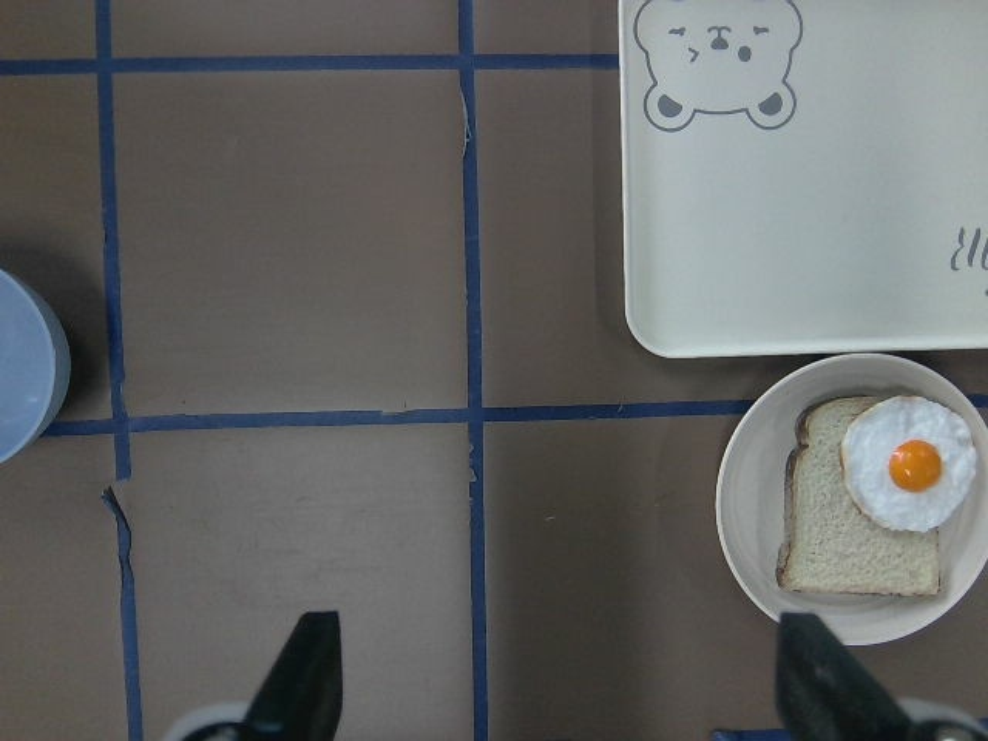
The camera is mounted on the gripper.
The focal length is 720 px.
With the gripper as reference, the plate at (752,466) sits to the right.
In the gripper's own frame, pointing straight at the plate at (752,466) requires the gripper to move down.
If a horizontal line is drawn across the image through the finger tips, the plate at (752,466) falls above it.
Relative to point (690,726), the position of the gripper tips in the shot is higher.
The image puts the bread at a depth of 48.6 cm.
